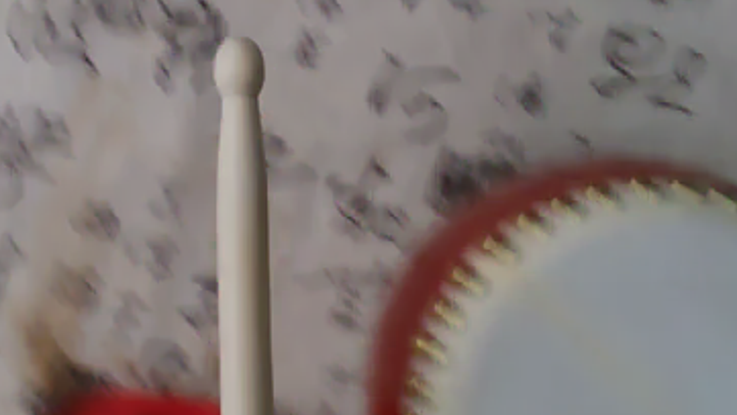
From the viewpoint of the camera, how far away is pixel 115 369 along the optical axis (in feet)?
1.271

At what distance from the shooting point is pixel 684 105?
40.9cm

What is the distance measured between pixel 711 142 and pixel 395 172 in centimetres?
13.3

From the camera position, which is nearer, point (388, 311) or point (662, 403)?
point (662, 403)

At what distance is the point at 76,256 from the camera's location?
385mm

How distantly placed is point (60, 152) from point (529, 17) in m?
0.207

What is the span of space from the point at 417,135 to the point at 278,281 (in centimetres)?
8.6

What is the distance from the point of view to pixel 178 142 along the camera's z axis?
1.275ft

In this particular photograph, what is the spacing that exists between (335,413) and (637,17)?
0.690 feet

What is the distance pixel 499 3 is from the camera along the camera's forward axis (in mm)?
400

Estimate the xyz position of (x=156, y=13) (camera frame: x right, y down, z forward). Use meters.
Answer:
(-0.090, -0.082, 0.386)

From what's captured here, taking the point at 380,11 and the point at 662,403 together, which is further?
the point at 380,11

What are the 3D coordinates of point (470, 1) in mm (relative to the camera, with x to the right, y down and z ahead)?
(42, -87, 399)

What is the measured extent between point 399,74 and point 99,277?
0.155 metres

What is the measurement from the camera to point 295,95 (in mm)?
393

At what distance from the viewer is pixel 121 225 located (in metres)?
0.387

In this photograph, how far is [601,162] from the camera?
0.405 meters

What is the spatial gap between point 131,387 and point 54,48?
149 mm

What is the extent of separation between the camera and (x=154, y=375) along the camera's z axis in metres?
0.389

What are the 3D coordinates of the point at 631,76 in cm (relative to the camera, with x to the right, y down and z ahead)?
(11.0, -5.5, 40.7)
